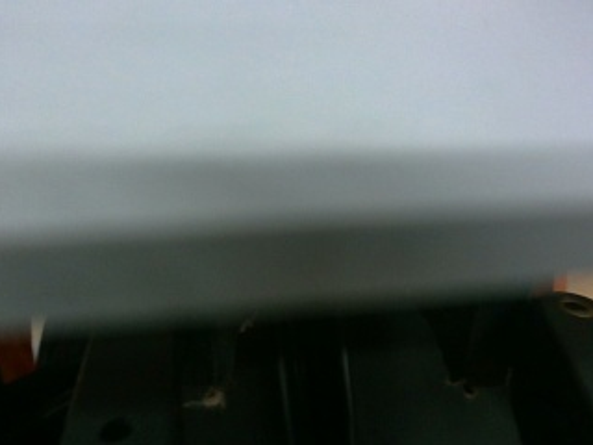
Please report the distance between the lens and the spot at [495, 349]. Tell me briefly. Answer: The depth at the spot at [495, 349] is 7.9cm.
What distance is there between the spot at [464, 373] and the spot at [590, 371]? Use a full sentence. Answer: The distance from the spot at [464, 373] to the spot at [590, 371] is 2.2cm.
Quick check: how far is the spot at [480, 321] from the spot at [495, 349]? Use a full sentence. Answer: The actual distance between the spot at [480, 321] and the spot at [495, 349] is close to 0.8cm.
depth of the spot at [480, 321]
Tell me briefly. Answer: The spot at [480, 321] is at a depth of 7.7cm.
